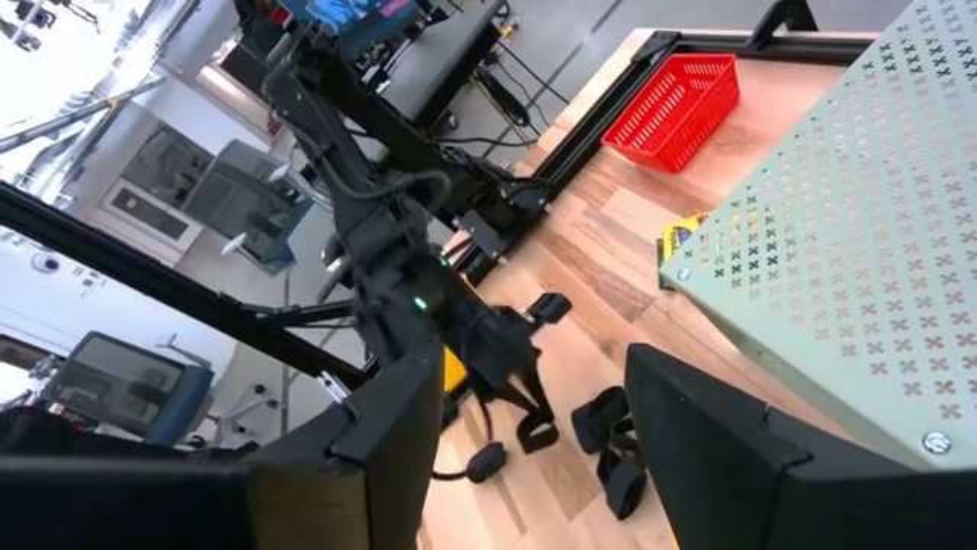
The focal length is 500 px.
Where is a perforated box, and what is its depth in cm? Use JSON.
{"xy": [826, 266], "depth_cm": 29.0}
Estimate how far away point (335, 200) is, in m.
0.47
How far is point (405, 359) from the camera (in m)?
0.10
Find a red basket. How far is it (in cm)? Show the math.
Location: (696, 112)
Opposite edges: (635, 160), (723, 55)
Span in the image = √((723 - 635)² + (160 - 55)²) = 137 px
Actual span ≈ 16.0 cm
Depth = focal length · actual span / span in the image = 500 · 16.0 / 137 = 58.4 cm
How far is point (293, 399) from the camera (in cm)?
327.4
